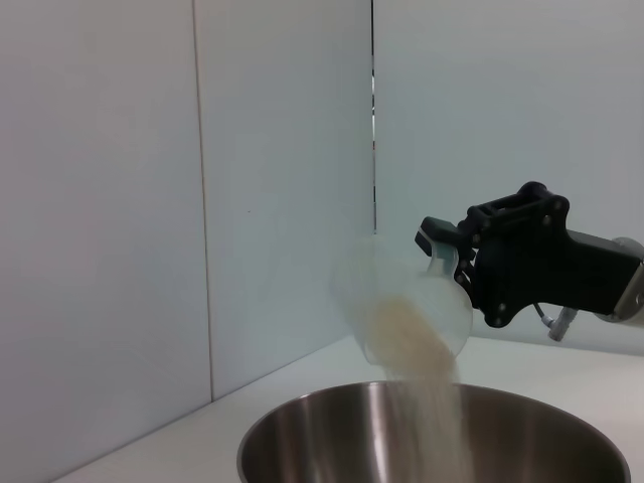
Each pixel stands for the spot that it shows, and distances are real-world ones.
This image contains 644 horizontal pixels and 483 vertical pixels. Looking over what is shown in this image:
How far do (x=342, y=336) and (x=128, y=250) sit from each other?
0.430m

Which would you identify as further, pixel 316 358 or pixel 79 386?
pixel 316 358

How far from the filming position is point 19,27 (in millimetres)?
471

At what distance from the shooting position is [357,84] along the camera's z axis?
3.017ft

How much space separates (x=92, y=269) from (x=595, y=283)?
0.402 meters

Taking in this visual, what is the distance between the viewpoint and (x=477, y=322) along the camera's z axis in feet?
2.999

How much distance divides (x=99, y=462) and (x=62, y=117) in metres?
0.301

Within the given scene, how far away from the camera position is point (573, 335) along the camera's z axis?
0.849 meters

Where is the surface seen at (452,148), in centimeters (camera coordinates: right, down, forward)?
(20.3, -14.1, 90.9)

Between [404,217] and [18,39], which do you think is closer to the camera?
[18,39]

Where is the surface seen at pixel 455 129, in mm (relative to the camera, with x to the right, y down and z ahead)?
(206, -168, 903)

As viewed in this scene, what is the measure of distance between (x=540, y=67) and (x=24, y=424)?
737mm

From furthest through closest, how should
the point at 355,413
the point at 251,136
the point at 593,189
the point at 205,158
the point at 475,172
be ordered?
the point at 475,172 > the point at 593,189 > the point at 251,136 > the point at 205,158 > the point at 355,413

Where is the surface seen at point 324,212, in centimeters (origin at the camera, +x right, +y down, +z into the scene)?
(1.3, -4.3, 85.8)

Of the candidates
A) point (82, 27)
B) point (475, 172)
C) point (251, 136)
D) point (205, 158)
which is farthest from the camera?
point (475, 172)

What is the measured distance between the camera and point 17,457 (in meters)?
0.490

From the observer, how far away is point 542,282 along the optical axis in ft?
1.378

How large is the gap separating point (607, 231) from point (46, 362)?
68.5 cm

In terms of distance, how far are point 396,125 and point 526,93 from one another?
0.196 metres

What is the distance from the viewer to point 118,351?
0.569 metres

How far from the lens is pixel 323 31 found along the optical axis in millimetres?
834

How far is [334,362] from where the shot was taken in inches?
31.76

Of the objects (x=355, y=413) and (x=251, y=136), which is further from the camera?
(x=251, y=136)
